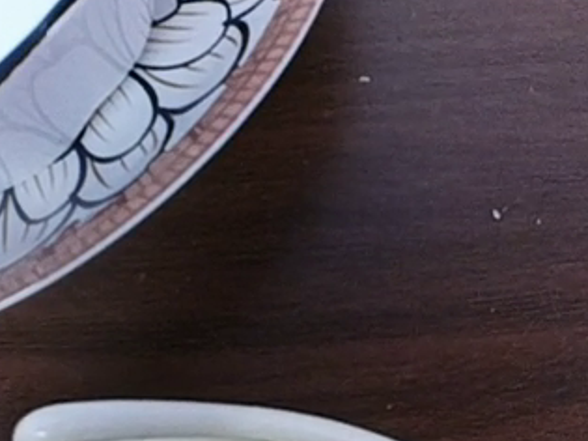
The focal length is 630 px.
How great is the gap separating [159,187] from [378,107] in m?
0.063

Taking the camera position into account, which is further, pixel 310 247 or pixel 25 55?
pixel 310 247

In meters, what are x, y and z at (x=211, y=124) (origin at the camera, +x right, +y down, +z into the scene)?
(-0.014, -0.017, 0.109)

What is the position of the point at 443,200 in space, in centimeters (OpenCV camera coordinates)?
(3.3, -0.5, 13.8)

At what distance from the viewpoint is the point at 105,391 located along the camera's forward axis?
0.430 feet

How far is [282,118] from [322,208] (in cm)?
2.4

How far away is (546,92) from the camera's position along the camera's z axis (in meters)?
0.144

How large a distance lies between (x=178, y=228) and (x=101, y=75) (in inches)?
1.52

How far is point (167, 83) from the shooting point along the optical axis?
0.135 m

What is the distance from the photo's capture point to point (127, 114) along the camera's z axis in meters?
0.136

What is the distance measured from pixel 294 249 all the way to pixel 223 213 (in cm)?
1.8

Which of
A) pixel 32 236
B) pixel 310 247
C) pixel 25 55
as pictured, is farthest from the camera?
pixel 310 247

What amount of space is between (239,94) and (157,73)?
0.124ft

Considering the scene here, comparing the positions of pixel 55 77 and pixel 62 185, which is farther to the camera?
pixel 62 185

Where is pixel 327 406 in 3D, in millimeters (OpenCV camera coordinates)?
(7, 38, 126)

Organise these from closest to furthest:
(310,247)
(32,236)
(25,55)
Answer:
1. (25,55)
2. (32,236)
3. (310,247)

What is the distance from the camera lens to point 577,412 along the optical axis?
4.74 inches

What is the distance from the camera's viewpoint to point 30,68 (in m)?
0.096

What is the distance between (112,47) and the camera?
0.120 m

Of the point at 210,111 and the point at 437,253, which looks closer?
the point at 210,111

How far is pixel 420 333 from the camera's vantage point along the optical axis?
129 mm

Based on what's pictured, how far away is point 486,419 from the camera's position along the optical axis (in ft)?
0.401
